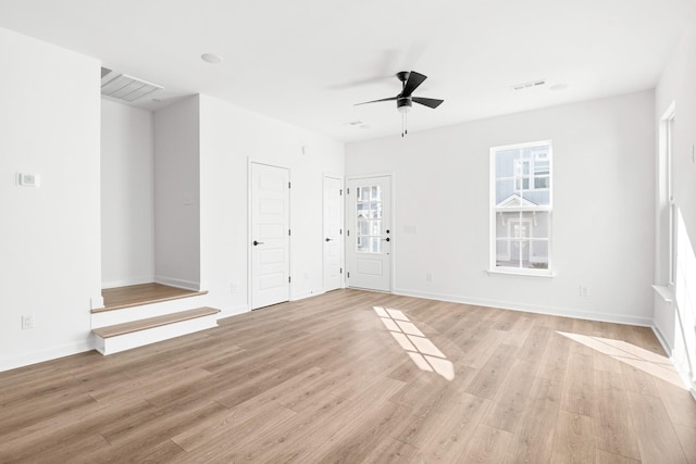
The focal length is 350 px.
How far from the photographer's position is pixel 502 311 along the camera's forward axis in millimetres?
5184

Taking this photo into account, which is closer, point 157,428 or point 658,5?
point 157,428

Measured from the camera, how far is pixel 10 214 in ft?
10.1

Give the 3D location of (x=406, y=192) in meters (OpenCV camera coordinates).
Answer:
(1.06, -0.71, 6.35)

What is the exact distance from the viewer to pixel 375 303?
5.72 metres

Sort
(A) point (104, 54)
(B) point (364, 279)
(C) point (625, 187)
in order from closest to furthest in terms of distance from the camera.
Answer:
1. (A) point (104, 54)
2. (C) point (625, 187)
3. (B) point (364, 279)

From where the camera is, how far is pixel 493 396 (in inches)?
103

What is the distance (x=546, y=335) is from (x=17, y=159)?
5.67m

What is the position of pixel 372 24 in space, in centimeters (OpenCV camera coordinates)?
(21, -175, 293)

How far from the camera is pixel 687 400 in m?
2.55

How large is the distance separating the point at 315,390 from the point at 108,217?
13.1ft

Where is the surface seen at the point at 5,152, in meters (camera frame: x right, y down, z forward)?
(-2.99, -0.69, 3.05)

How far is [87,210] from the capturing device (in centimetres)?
355

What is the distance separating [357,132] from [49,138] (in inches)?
170

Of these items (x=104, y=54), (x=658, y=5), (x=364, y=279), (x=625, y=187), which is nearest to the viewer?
(x=658, y=5)

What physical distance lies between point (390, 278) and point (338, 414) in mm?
4298

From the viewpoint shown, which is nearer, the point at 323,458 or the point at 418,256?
the point at 323,458

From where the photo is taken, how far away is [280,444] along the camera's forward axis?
6.66 ft

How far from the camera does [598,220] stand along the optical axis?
464 centimetres

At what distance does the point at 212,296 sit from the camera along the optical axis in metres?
4.70

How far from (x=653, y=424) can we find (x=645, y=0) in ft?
9.90

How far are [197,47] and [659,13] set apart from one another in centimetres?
396

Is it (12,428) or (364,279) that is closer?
(12,428)
